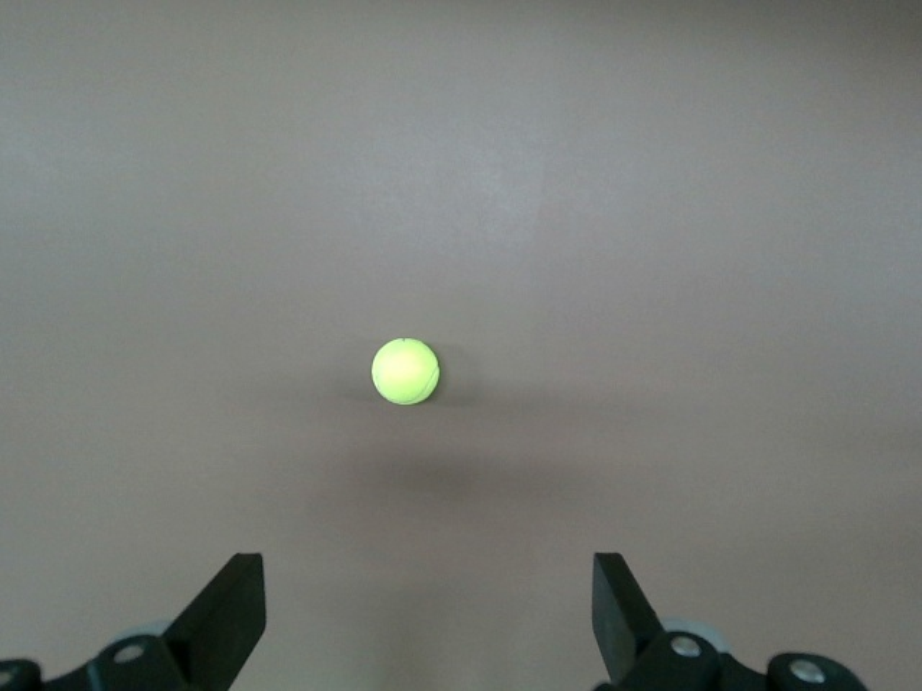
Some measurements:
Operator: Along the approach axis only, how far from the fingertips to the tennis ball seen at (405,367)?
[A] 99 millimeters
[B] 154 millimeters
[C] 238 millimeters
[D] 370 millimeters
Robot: [D] 370 millimeters
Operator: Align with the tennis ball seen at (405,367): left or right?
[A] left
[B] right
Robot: [A] left
